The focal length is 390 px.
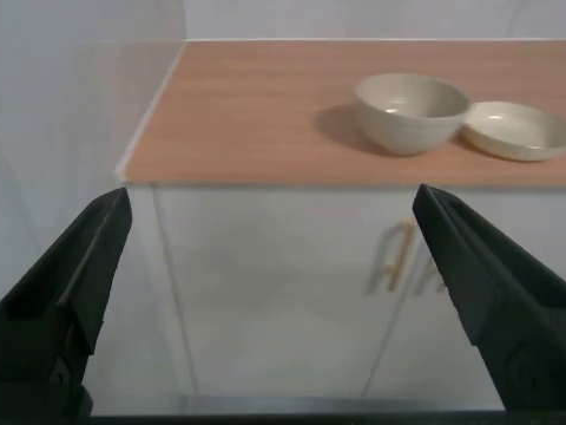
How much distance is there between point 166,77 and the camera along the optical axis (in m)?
0.614

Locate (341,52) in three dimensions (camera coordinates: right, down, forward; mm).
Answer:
(121, -338, 827)

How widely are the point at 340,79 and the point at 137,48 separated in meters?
0.371

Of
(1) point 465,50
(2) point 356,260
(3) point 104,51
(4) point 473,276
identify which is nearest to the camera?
(4) point 473,276

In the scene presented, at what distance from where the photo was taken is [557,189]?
52.0 cm

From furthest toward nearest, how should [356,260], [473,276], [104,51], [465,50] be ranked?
[465,50]
[356,260]
[104,51]
[473,276]

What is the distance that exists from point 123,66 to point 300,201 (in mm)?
263

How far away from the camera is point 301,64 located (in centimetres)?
75.6

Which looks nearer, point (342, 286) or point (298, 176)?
point (298, 176)

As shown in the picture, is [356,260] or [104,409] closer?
[104,409]

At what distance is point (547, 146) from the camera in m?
0.544

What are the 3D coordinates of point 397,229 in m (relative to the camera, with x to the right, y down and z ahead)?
(0.156, 0.024, 0.544)

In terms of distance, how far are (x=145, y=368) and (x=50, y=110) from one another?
1.387 ft

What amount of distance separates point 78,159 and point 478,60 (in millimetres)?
821

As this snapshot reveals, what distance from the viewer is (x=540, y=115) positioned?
578 millimetres

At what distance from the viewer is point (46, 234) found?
0.906 feet

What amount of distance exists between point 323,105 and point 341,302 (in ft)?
1.068

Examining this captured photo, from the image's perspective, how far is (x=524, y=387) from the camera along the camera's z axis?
82 millimetres

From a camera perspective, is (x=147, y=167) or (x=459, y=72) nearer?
(x=147, y=167)

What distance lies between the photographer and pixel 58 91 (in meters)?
0.288

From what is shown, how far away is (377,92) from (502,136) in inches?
7.35

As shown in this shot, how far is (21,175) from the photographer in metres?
0.246

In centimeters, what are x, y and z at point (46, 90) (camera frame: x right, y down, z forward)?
(-17.8, -9.2, 27.2)
